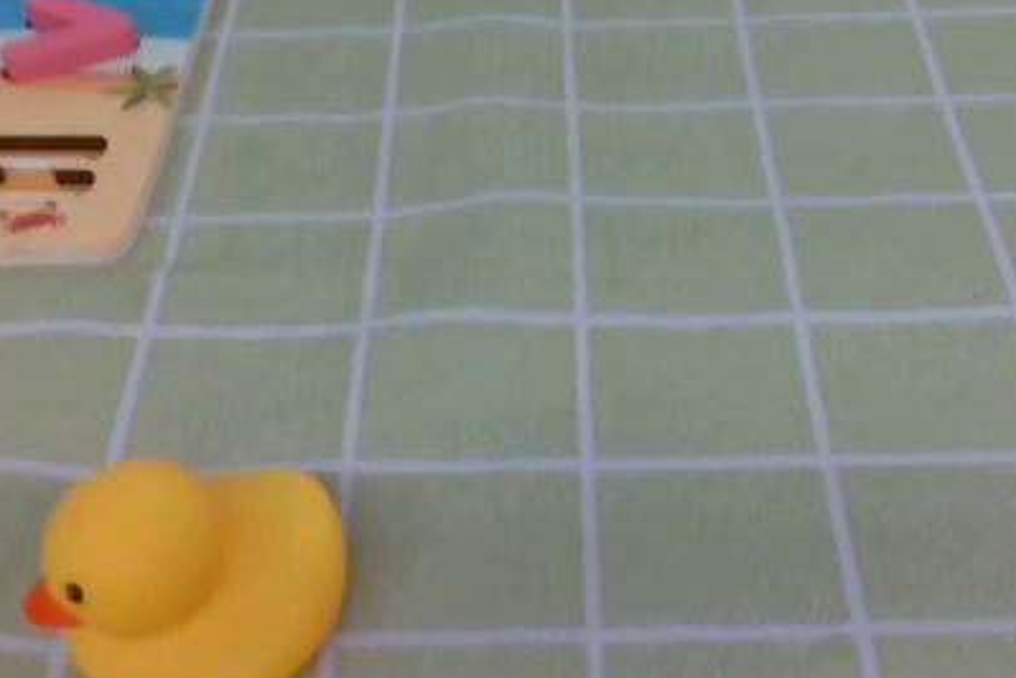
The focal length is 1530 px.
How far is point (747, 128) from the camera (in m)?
0.423
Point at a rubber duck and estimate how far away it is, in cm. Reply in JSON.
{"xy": [192, 584], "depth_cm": 27.9}
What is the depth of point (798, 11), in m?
0.463
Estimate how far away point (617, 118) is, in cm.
42.7
